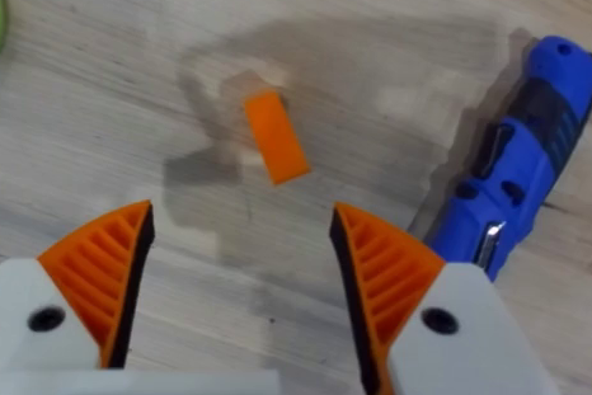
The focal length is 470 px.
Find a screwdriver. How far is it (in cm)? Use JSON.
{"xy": [511, 173], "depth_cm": 28.0}
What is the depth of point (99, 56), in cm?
29.5
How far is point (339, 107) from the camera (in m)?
0.304
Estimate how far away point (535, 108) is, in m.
0.273
